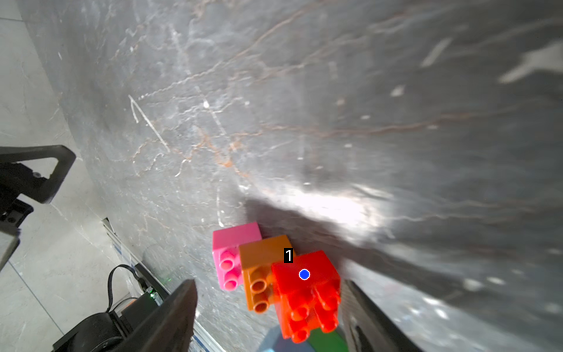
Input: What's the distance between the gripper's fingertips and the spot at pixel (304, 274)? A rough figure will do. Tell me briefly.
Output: The spot at pixel (304, 274) lies roughly 2 cm from the fingertips.
